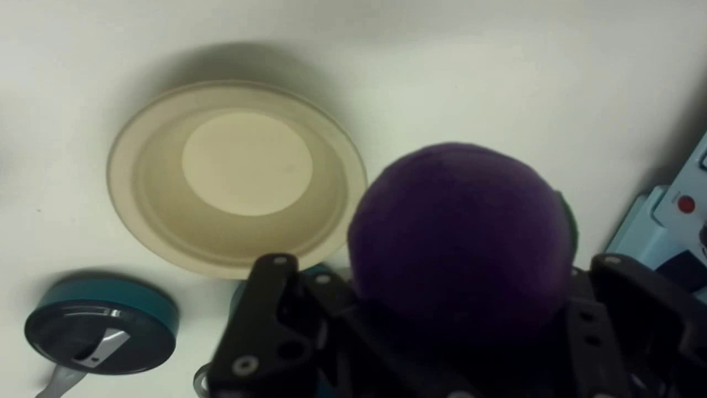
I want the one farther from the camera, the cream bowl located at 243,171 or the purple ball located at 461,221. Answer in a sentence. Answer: My answer is the cream bowl.
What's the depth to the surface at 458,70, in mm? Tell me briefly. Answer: Roughly 261 millimetres from the viewpoint.
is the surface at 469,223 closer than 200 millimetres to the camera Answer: yes
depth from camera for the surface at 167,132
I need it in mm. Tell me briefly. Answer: 248 millimetres.
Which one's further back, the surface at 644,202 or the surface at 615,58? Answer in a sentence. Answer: My answer is the surface at 644,202.
